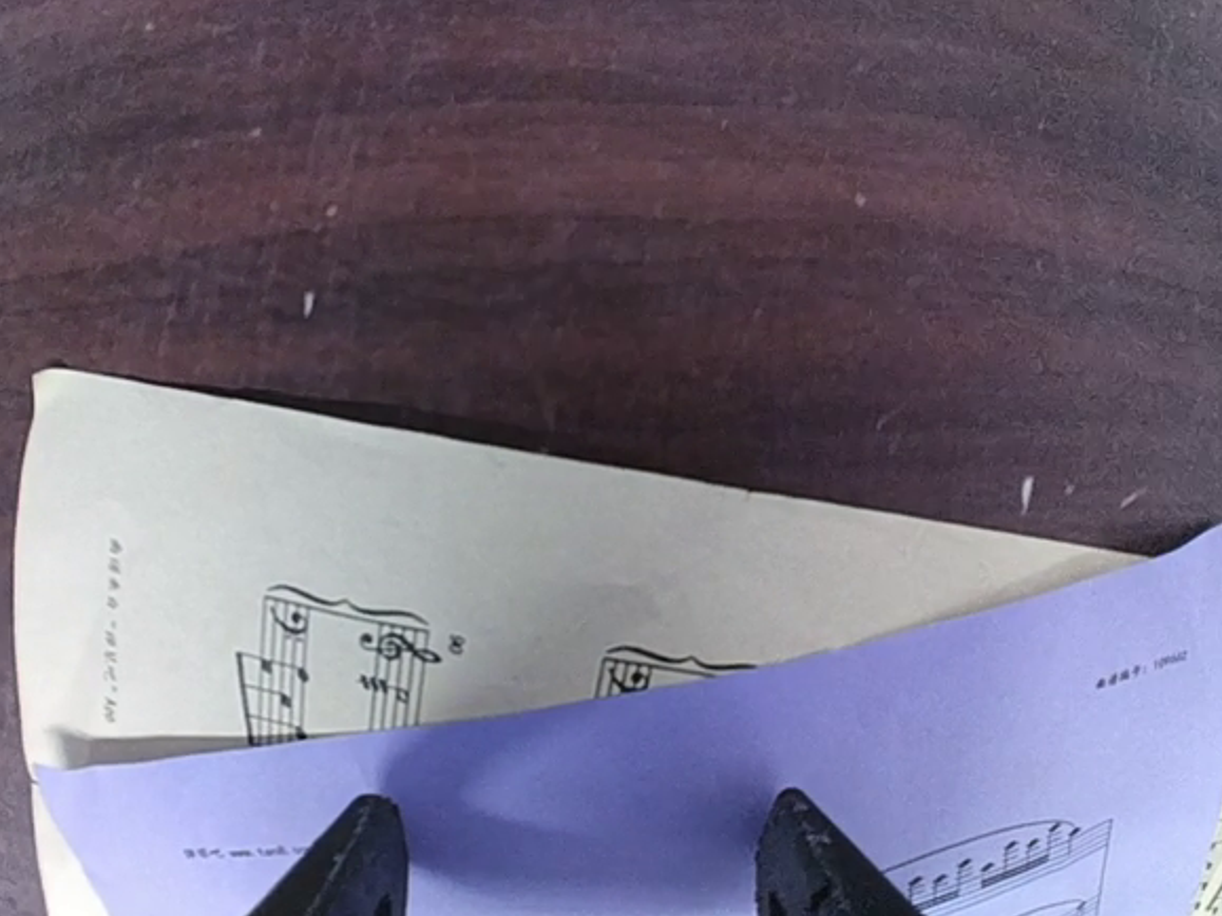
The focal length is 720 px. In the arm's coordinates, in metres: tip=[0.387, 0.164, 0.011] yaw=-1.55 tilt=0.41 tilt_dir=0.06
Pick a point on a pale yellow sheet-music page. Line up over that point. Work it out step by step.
Pale yellow sheet-music page: pixel (307, 518)
Where the gripper would land: (579, 829)
Error right in the picture ≈ -0.037 m
Error up in the picture ≈ 0.046 m
Picture right, in the arm's axes = (cos(yaw), sin(yaw)) = (cos(-1.55), sin(-1.55)) = (0.021, -1.000)
Picture up, in the arm's axes = (-sin(yaw), cos(yaw)) = (1.000, 0.021)
Move = error right × picture right + error up × picture up = -0.037 × (0.021, -1.000) + 0.046 × (1.000, 0.021) = (0.045, 0.038) m
New position = tip + move = (0.387, 0.164) + (0.045, 0.038) = (0.432, 0.202) m
Distance to move = √(0.045² + 0.038²) = 0.059 m
Already lined up (within 0.02 m)? 0.059 ≥ 0.02, so no
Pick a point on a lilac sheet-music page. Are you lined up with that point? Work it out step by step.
Lilac sheet-music page: pixel (769, 771)
Where the gripper would land: (579, 829)
Error right in the picture ≈ 0.027 m
Error up in the picture ≈ 0.008 m
Picture right, in the arm's axes = (cos(yaw), sin(yaw)) = (cos(-1.55), sin(-1.55)) = (0.021, -1.000)
Picture up, in the arm's axes = (-sin(yaw), cos(yaw)) = (1.000, 0.021)
Move = error right × picture right + error up × picture up = 0.027 × (0.021, -1.000) + 0.008 × (1.000, 0.021) = (0.009, -0.027) m
New position = tip + move = (0.387, 0.164) + (0.009, -0.027) = (0.396, 0.137) m
Distance to move = √(0.009² + (-0.027)²) = 0.028 m
Lined up (within 0.02 m)? 0.028 ≥ 0.02, so no
